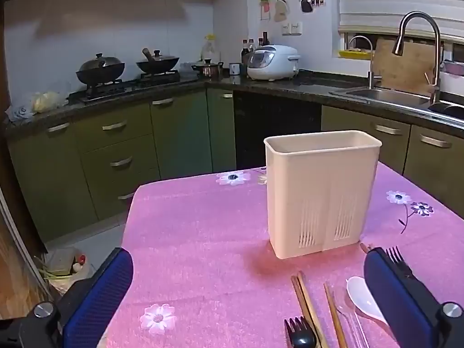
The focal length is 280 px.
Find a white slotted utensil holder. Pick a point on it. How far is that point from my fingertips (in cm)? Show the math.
Where the fingertips would meet: at (247, 246), depth ~ 13.1 cm
White slotted utensil holder: at (323, 191), depth ~ 33.4 cm
Ahead = object depth - fingertip depth = 33.4 - 13.1 = 20.3 cm
Right of the fingertips ~ 9.2 cm
Down from the fingertips ~ -1.2 cm
Distance = sqrt(ahead**2 + right**2 + down**2) = sqrt(20.3**2 + 9.2**2 + (-1.2)**2) = 22.3 cm
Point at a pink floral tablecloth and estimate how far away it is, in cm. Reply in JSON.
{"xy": [205, 285], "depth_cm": 33.6}
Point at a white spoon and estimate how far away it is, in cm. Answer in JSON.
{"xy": [361, 301], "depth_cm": 28.3}
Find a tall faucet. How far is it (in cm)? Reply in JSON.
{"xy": [437, 57], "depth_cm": 100.6}
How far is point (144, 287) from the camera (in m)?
0.33
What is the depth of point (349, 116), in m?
1.05
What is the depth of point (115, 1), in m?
1.61
